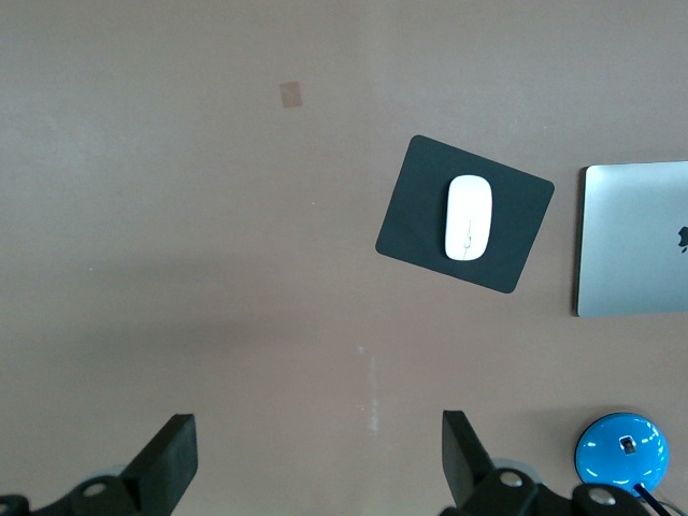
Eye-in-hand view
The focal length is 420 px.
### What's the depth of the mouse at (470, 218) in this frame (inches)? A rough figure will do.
22

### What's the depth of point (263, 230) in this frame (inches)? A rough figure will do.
22

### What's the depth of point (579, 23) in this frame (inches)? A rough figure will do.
21

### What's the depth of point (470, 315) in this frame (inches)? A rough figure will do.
23

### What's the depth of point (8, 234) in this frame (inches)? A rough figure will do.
21

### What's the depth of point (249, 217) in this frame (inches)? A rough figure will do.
22

